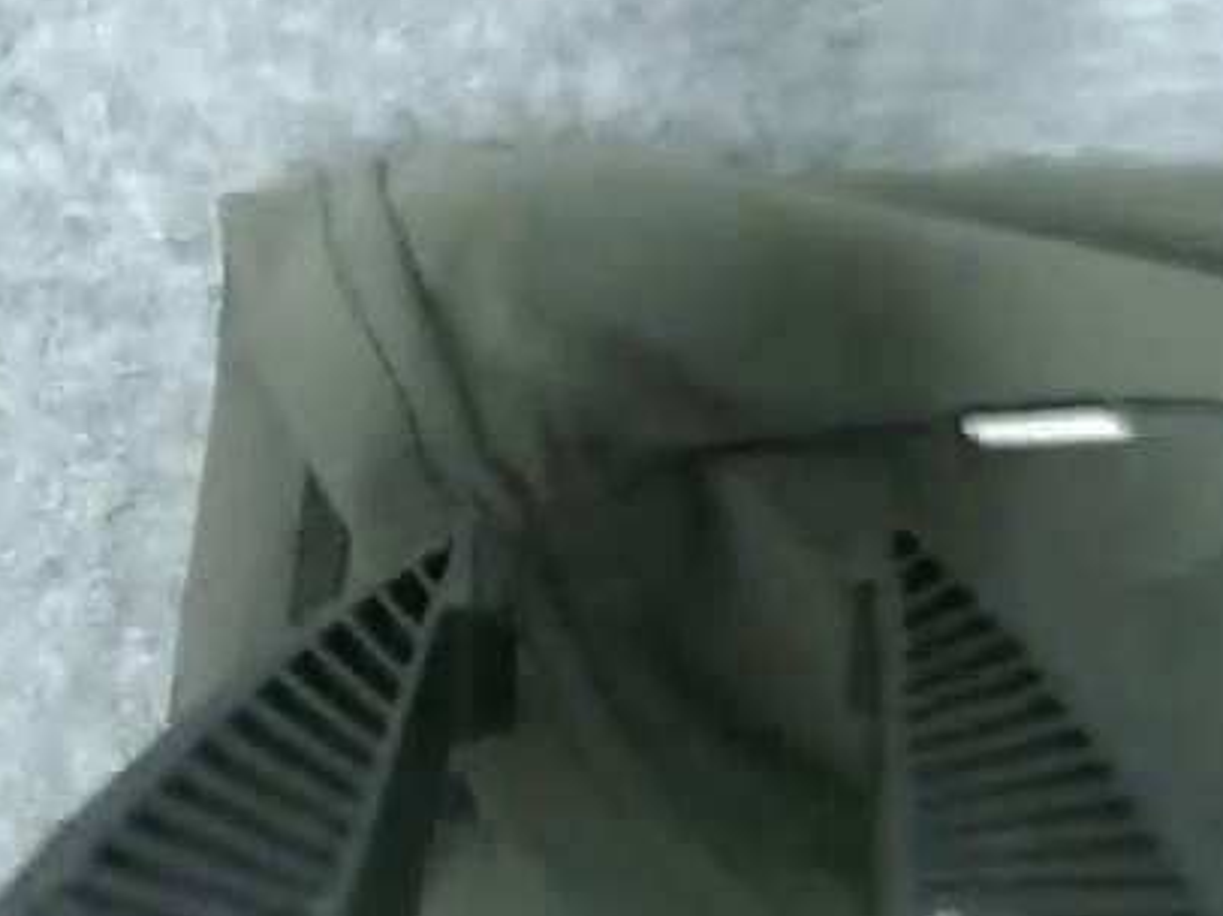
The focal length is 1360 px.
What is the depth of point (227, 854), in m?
0.088
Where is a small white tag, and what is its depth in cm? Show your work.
Position in the image: (1049, 426)
Edge pixels: (962, 432), (1130, 424)
Apparent size = √((1130 - 962)² + (432 - 424)²) = 168 px
True size ≈ 1.8 cm
Depth = focal length · true size / apparent size = 1360 · 1.8 / 168 = 14.6 cm
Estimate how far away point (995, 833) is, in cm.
8.8
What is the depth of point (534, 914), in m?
0.137
